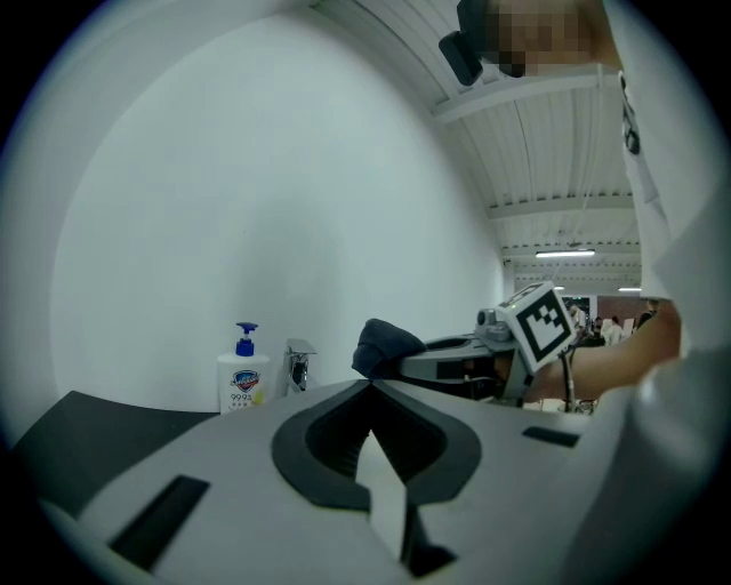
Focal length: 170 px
[INFO] nearest pick (pixel (369,257), the faucet at pixel (300,369)): The faucet at pixel (300,369)
[INFO] nearest pick (pixel (235,338), pixel (490,222)): Pixel (235,338)
[INFO] nearest pick (pixel (383,346), pixel (255,223)): Pixel (383,346)
